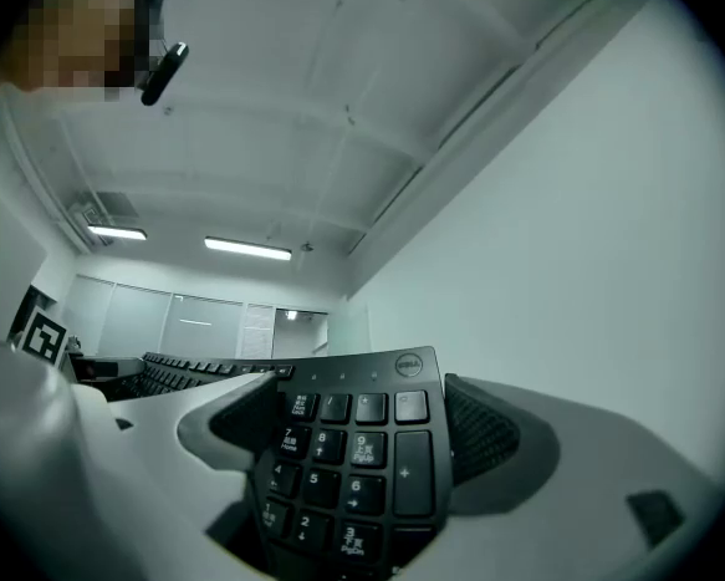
(1) Report the depth value at the spot at pixel (302, 307). Use feet. Number only.
Solution: 9.6
(2) farther from camera: the spot at pixel (296, 266) than the spot at pixel (221, 156)?
Solution: yes
(3) Which has the larger depth value, the spot at pixel (445, 297) or the spot at pixel (430, 177)?
Solution: spot at pixel (430, 177)
(4) Camera-to-spot at pixel (377, 265) range? Use feet. Number only.
Solution: 9.0
(5) How far back from the lens is the spot at pixel (302, 209)? Use feet. Number only.
Solution: 7.9
(6) Judging from the image, how far is the spot at pixel (302, 307) from the spot at pixel (430, 177)? Use feet. Number only.
Solution: 8.4
(7) How far is the spot at pixel (221, 156) to the spot at pixel (296, 266)? Use feet. Number only.
Solution: 6.5
